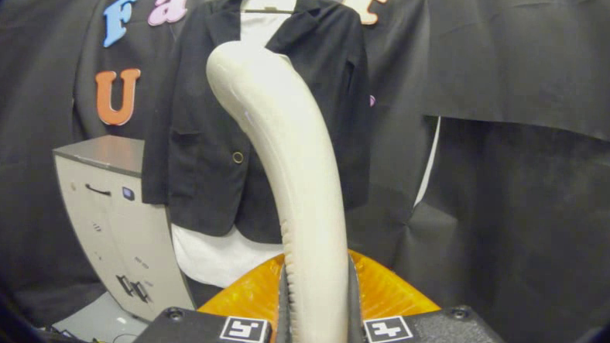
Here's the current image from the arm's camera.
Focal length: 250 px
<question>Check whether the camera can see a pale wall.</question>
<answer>No.</answer>
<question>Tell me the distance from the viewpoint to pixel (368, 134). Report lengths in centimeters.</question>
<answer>Close to 56.1 cm.</answer>
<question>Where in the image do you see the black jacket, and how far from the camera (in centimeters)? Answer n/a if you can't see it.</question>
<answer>(207, 128), 46.6 cm</answer>
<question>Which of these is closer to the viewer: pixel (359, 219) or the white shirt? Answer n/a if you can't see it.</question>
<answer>That would be the white shirt.</answer>
